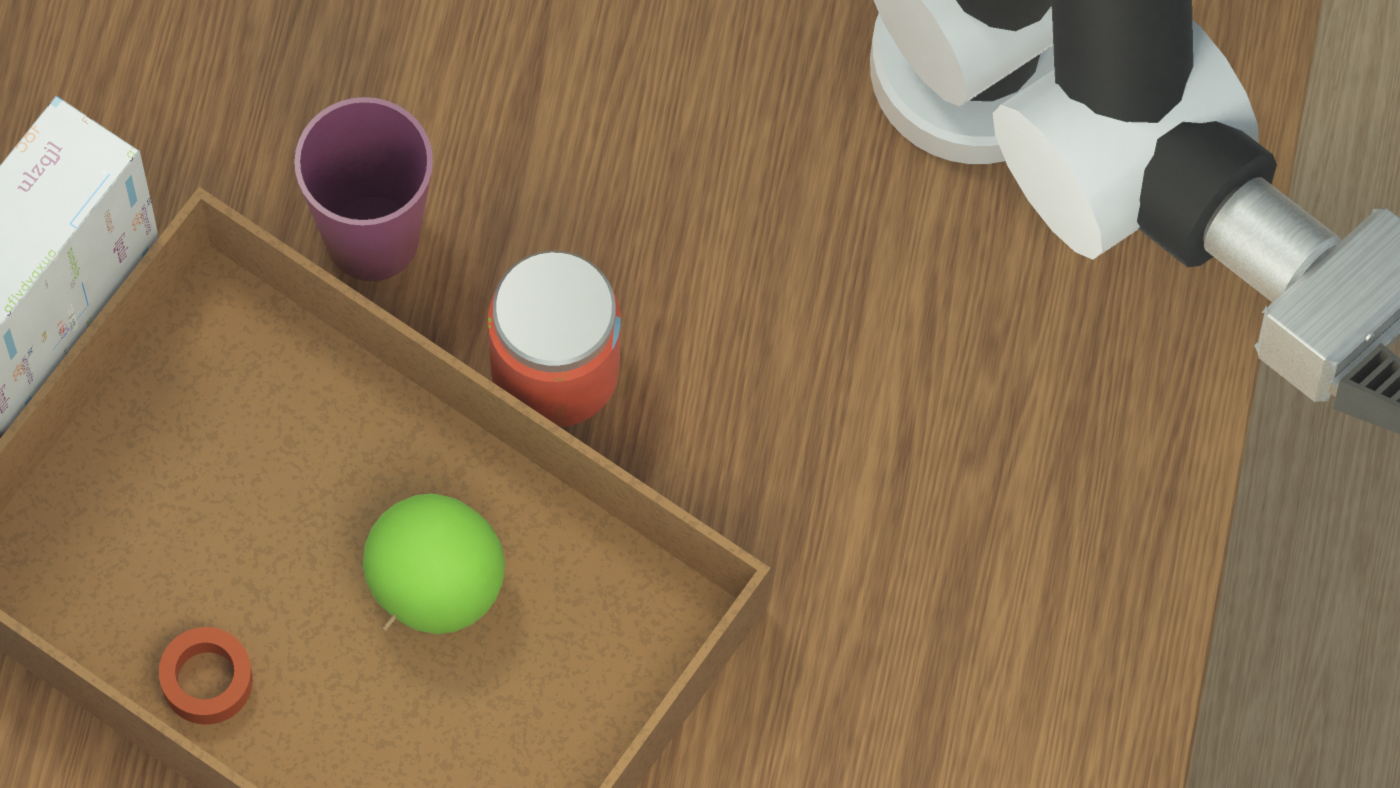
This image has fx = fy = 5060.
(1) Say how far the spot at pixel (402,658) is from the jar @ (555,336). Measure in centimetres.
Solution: about 20 cm
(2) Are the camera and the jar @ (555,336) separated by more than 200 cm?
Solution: yes
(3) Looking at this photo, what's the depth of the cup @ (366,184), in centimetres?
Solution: about 283 cm
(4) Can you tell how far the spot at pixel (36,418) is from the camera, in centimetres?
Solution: about 274 cm
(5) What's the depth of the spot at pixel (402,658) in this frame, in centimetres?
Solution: about 276 cm
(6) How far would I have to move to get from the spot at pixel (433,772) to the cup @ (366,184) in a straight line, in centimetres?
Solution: about 34 cm
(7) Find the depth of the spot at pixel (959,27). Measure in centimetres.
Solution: about 273 cm
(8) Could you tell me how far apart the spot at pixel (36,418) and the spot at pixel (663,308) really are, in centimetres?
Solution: about 36 cm
